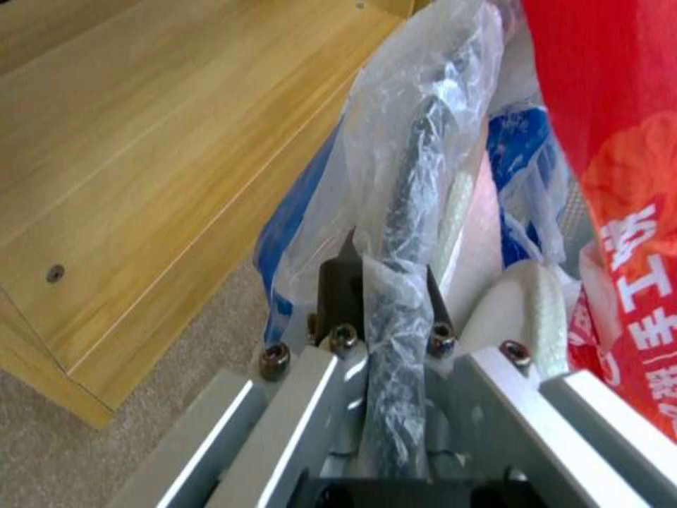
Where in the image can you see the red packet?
(621,142)

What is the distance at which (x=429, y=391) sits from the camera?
0.100 meters

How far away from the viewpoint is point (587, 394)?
7.6cm

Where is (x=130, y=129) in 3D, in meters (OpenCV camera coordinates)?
(-0.229, -0.105, 0.377)

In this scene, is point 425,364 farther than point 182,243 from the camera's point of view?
No

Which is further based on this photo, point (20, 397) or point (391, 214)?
point (20, 397)

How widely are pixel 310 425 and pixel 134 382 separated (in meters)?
0.347

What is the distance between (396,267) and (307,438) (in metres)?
0.053

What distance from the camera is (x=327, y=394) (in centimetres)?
8.5

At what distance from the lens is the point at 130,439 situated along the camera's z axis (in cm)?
33.9

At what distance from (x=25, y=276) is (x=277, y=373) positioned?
32.4 cm

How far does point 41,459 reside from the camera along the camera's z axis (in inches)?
12.75

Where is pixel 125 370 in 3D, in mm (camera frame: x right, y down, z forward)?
(-204, 83, 329)

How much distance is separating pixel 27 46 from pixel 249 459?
0.540 meters

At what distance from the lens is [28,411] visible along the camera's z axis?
33.8 cm

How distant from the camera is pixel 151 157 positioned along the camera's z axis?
365 millimetres

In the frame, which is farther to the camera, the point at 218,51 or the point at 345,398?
the point at 218,51

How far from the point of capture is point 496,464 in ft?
0.263
